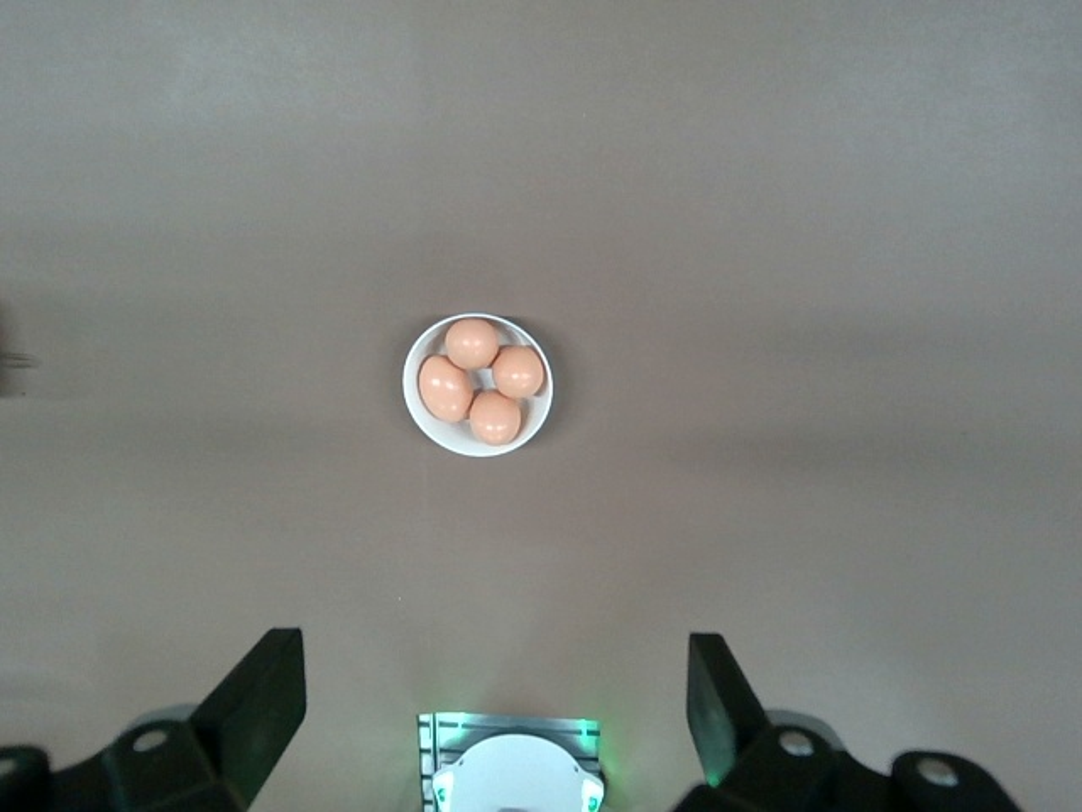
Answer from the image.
[request] Judging from the image, how far is the orange-brown egg near (494, 413) from the bowl near (457, 438) in cm? Tell me briefly.
[reply] Looks like 4.5 centimetres.
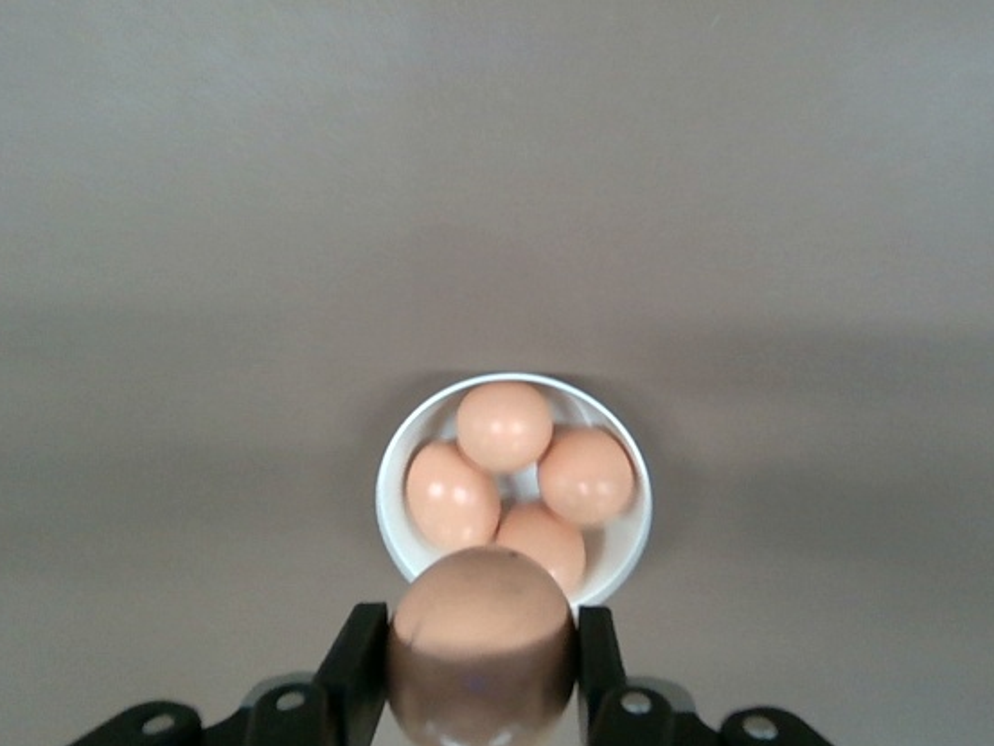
[request] Judging from the image, how far is the bowl near (617, 541) from the orange-brown egg near (585, 470) in cm? Tell me briefly.
[reply] Looks like 4.4 centimetres.
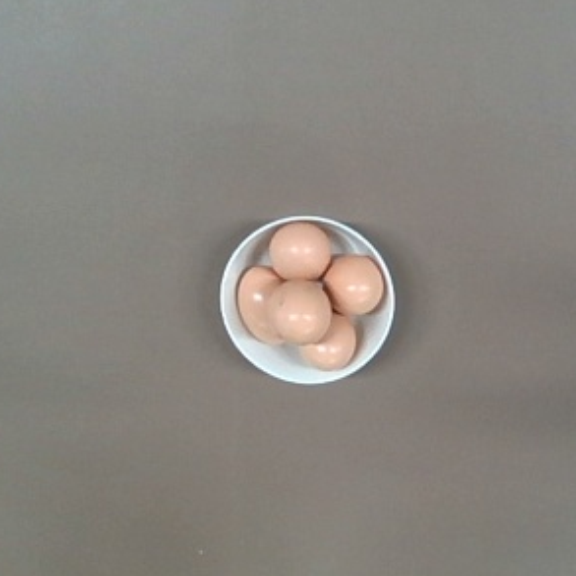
[request] Judging from the image, how far is the orange-brown egg near (356, 286) from the bowl near (282, 364) in cm? Tell me briefly.
[reply] Looks like 8.4 centimetres.
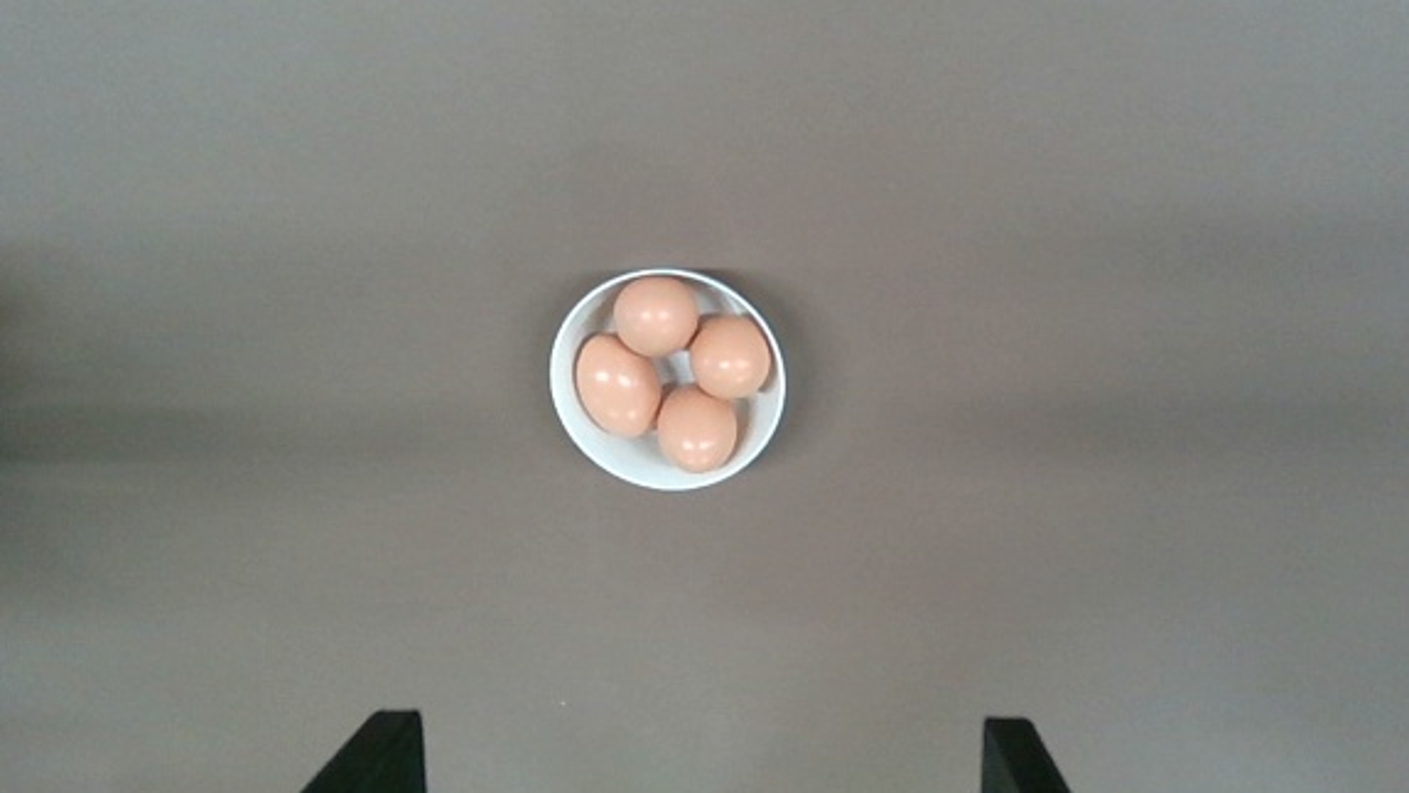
[request] Judging from the image, how far is the orange-brown egg near (732, 362) from the top egg near (656, 308) in cm? Tell me briefly.
[reply] Looks like 4.5 centimetres.
